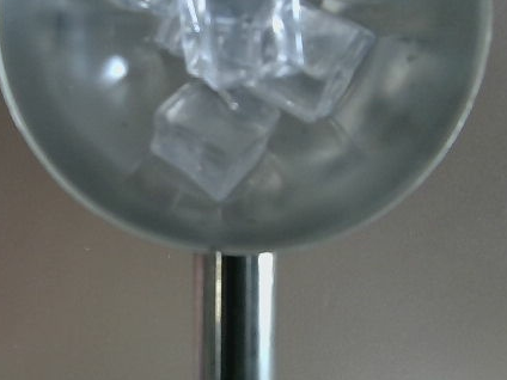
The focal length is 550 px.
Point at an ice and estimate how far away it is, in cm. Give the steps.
Pixel: (215, 141)
Edge pixels: (170, 97), (256, 163)
Size in the image = sqrt((256 - 170)^2 + (163 - 97)^2) = 108 px
True size ≈ 1.9 cm
Depth = focal length * true size / size in the image = 550 * 1.9 / 108 = 9.7 cm
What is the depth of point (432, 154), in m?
0.152
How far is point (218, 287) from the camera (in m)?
0.079
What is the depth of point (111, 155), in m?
0.100
